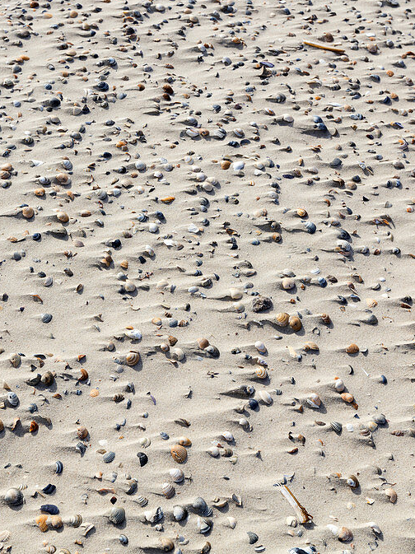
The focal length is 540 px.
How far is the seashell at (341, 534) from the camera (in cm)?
248.4
